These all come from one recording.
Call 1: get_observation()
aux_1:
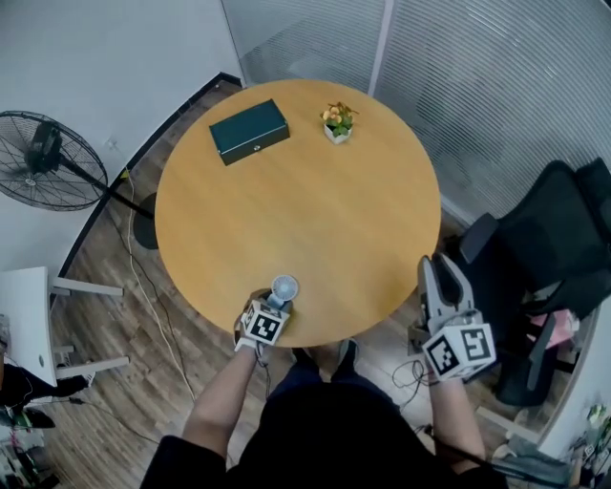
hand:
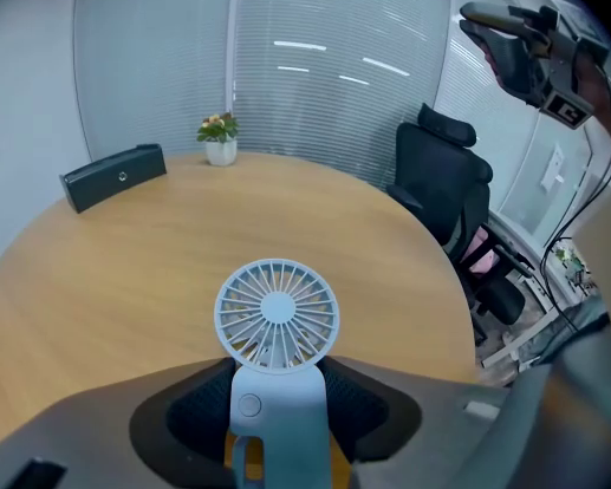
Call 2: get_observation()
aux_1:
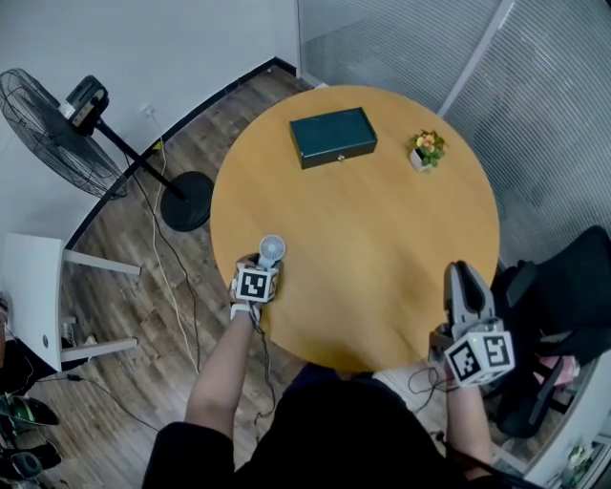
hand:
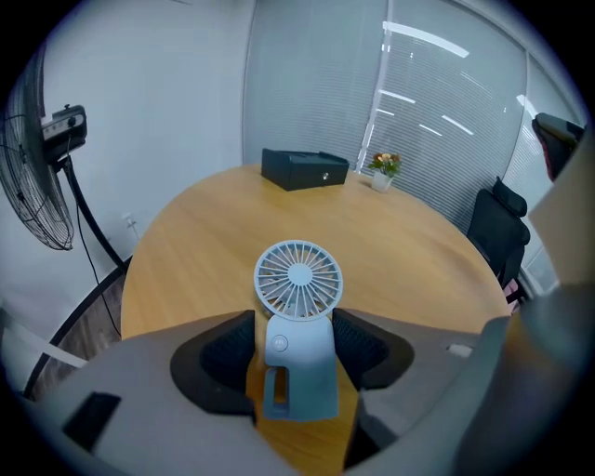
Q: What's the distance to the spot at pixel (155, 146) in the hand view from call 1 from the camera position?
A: 35.8 cm.
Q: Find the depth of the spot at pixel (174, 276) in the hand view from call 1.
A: 16.1 cm.
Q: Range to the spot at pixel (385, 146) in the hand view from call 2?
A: 78.0 cm.
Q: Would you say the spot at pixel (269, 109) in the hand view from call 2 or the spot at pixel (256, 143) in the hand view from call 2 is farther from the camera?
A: The spot at pixel (256, 143) in the hand view from call 2.
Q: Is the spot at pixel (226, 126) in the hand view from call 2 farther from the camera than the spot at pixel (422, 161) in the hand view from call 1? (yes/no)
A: Yes.
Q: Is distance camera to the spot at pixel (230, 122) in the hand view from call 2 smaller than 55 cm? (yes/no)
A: No.
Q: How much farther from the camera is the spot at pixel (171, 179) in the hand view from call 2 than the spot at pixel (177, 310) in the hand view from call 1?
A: 73.2 cm.
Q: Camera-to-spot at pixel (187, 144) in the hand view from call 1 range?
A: 84.6 cm.
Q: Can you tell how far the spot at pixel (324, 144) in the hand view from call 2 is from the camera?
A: 94.4 cm.
